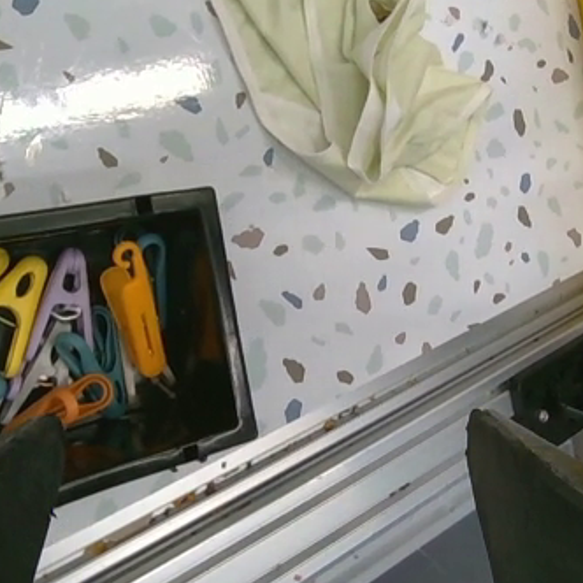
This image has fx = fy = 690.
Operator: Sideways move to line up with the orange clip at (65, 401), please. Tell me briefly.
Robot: Best guess: 0.097 m left.
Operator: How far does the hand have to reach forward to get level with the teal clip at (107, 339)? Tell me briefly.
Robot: 0.140 m more.
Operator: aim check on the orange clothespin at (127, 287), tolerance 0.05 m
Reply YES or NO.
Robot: NO
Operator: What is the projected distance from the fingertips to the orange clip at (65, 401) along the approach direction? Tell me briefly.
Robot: Estimated 0.092 m.
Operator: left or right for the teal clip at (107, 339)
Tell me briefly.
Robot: Easy: left.
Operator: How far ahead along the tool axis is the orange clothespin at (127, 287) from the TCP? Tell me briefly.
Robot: Something like 0.142 m.
